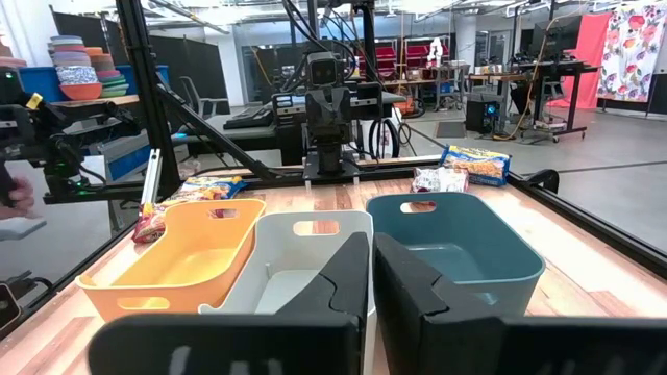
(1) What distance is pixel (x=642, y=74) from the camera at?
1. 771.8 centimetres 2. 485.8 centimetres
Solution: 2
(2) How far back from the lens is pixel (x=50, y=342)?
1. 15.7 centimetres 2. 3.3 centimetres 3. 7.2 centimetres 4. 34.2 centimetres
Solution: 4
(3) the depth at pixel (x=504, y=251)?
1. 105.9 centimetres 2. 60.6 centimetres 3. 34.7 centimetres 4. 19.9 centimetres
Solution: 3
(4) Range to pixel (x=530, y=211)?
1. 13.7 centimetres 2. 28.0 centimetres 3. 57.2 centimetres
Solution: 3
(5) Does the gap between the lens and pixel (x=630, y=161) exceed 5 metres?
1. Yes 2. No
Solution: 2
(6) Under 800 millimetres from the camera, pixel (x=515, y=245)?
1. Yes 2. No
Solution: 1
